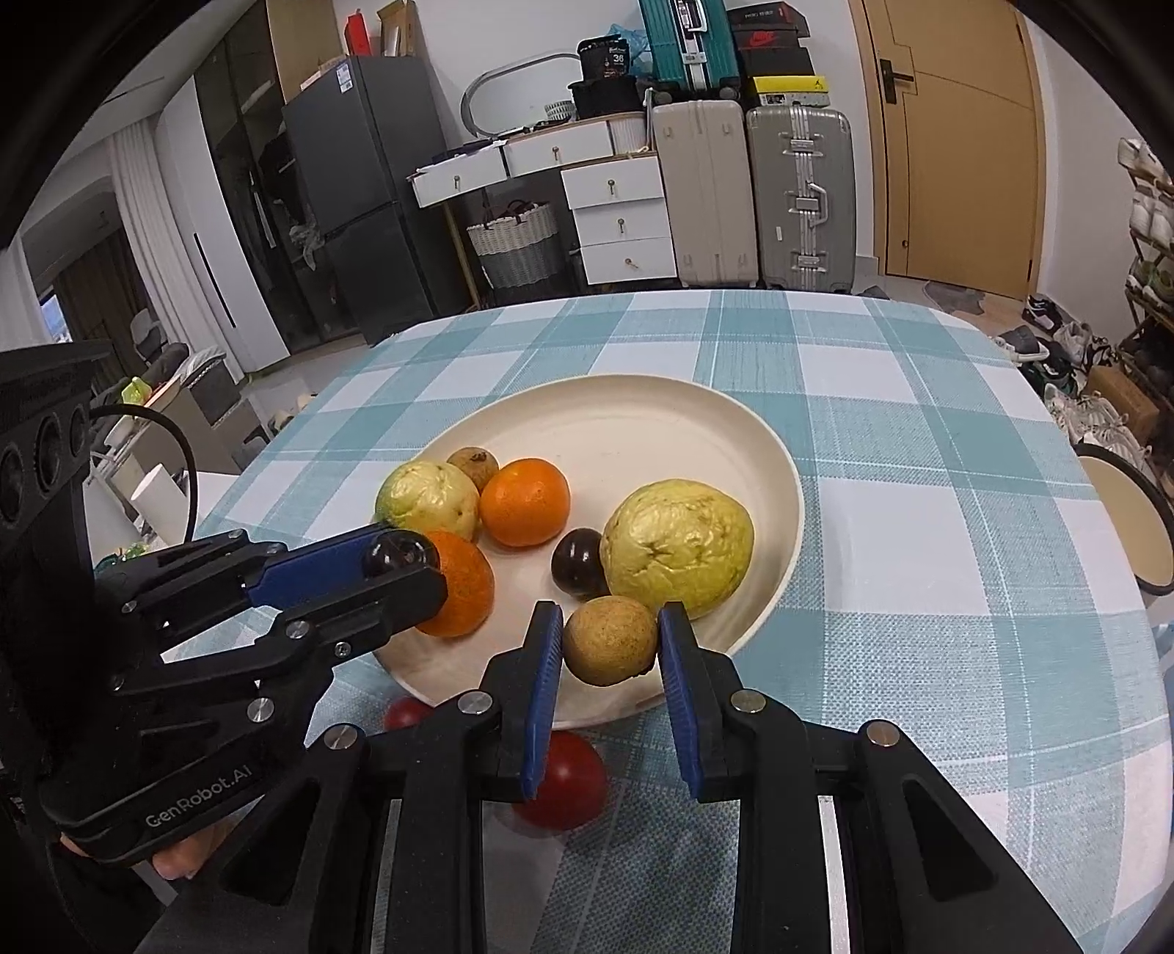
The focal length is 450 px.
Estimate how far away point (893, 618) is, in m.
0.143
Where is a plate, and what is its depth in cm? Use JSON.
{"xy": [613, 432], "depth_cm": 24.5}
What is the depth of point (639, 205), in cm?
140.2
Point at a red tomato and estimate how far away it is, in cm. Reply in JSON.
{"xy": [572, 793], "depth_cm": 10.3}
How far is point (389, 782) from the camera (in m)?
0.062
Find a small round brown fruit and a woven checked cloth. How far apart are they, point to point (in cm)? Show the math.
Small round brown fruit: pixel (609, 637), depth ≈ 10.9 cm
Woven checked cloth: pixel (963, 601), depth ≈ 13.8 cm
Gap in the image plane ≈ 14.4 cm
Depth gap = 13.8 - 10.9 = 2.9 cm
Distance = √(gap in the image plane² + depth gap²) = √(14.4² + 2.9²) = 14.7 cm
